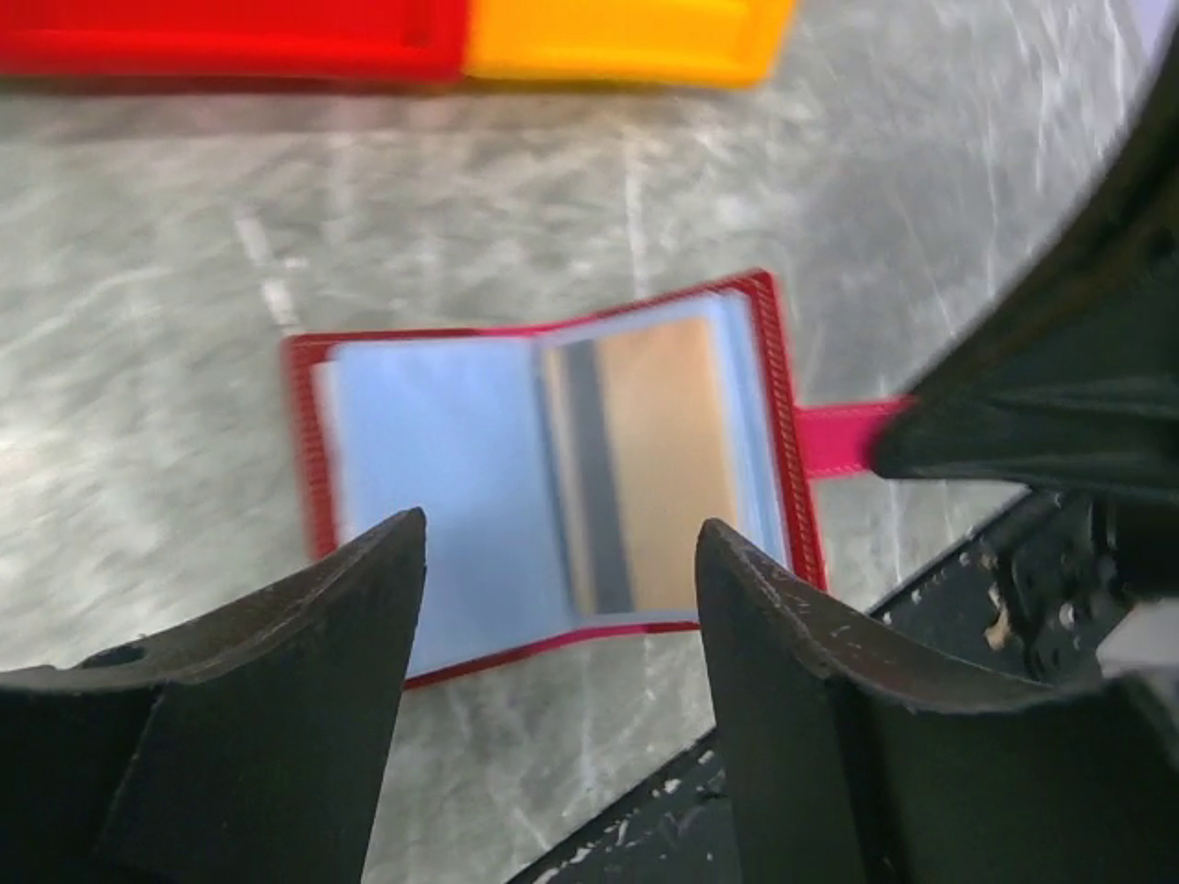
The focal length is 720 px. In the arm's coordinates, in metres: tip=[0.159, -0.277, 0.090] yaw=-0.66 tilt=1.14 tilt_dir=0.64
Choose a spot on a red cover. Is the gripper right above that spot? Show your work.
Red cover: pixel (817, 441)
Going straight down, the gripper lands at: (444, 545)
Offset right in the image ≈ 0.084 m
Offset up in the image ≈ 0.029 m
Image right, in the arm's axes = (cos(yaw), sin(yaw)) = (cos(-0.66), sin(-0.66)) = (0.790, -0.613)
Image up, in the arm's axes = (-sin(yaw), cos(yaw)) = (0.613, 0.790)
Move = offset right × image right + offset up × image up = 0.084 × (0.790, -0.613) + 0.029 × (0.613, 0.790) = (0.084, -0.029) m
Goal = tip + move = (0.159, -0.277) + (0.084, -0.029) = (0.243, -0.306) m
Length of the move = √(0.084² + (-0.029)²) = 0.089 m
Lined up (within 0.02 m)? 0.089 ≥ 0.02, so no
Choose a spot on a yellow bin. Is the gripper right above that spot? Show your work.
Yellow bin: pixel (616, 41)
Going straight down, the gripper lands at: (444, 545)
Offset right in the image ≈ 0.033 m
Offset up in the image ≈ 0.156 m
Image right, in the arm's axes = (cos(yaw), sin(yaw)) = (cos(-0.66), sin(-0.66)) = (0.790, -0.613)
Image up, in the arm's axes = (-sin(yaw), cos(yaw)) = (0.613, 0.790)
Move = offset right × image right + offset up × image up = 0.033 × (0.790, -0.613) + 0.156 × (0.613, 0.790) = (0.122, 0.103) m
Goal = tip + move = (0.159, -0.277) + (0.122, 0.103) = (0.281, -0.174) m
Length of the move = √(0.122² + 0.103²) = 0.160 m
Lined up (within 0.02 m)? 0.160 ≥ 0.02, so no
